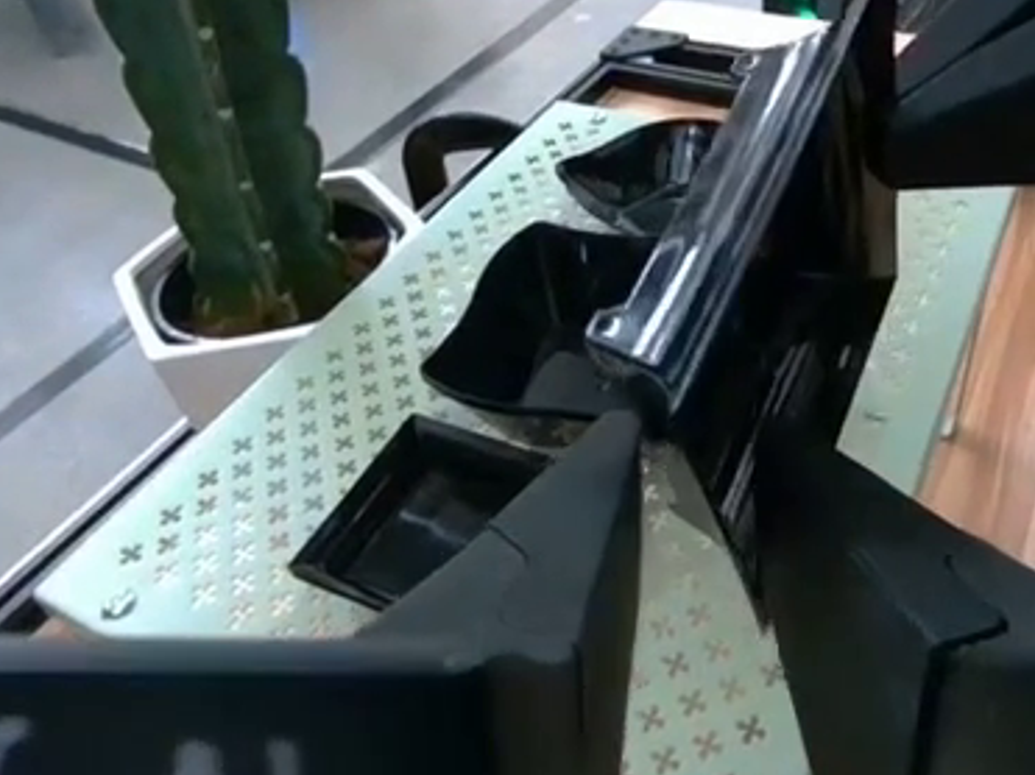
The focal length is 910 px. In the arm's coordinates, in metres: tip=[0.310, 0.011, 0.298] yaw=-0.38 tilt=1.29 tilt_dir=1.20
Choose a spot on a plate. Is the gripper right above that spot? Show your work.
Plate: at (740, 190)
Going straight down, the gripper lands at: (711, 464)
Offset right in the picture ≈ 0.003 m
Offset up in the picture ≈ 0.016 m
Picture right, in the arm's axes = (cos(yaw), sin(yaw)) = (cos(-0.38), sin(-0.38)) = (0.929, -0.371)
Picture up, in the arm's axes = (-sin(yaw), cos(yaw)) = (0.371, 0.929)
Move = offset right * picture right + offset up * picture up = 0.003 * (0.929, -0.371) + 0.016 * (0.371, 0.929) = (0.009, 0.014) m
Goal = tip + move = (0.310, 0.011) + (0.009, 0.014) = (0.319, 0.025) m
Distance to move = sqrt(0.009^2 + 0.014^2) = 0.017 m
Lined up (within 0.02 m)? 0.017 < 0.02, so yes
